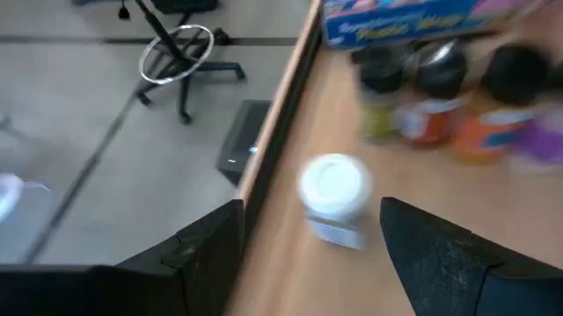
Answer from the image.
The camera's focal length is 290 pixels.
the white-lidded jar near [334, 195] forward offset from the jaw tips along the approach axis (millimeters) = 70
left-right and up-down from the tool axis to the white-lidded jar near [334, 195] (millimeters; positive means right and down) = [23, 29]
